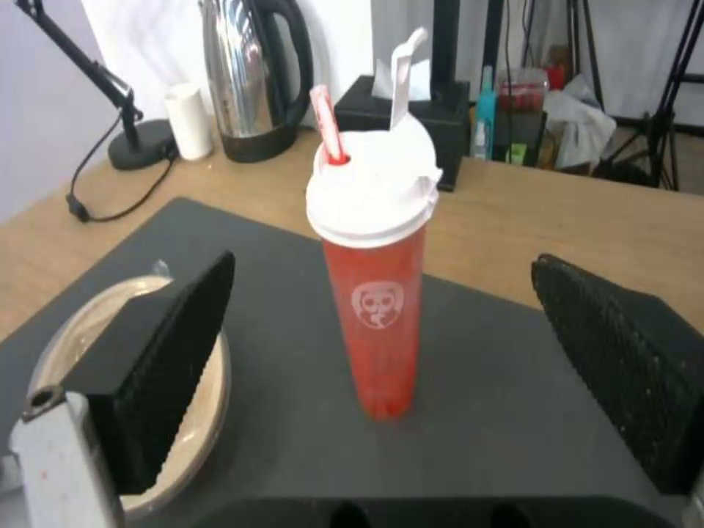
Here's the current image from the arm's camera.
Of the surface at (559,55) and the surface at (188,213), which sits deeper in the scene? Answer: The surface at (559,55) is more distant.
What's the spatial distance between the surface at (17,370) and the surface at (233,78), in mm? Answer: My estimate is 431 mm.
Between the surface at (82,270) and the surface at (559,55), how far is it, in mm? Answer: About 2650 mm.
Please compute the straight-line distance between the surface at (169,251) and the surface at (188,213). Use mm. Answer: It comes to 80 mm.
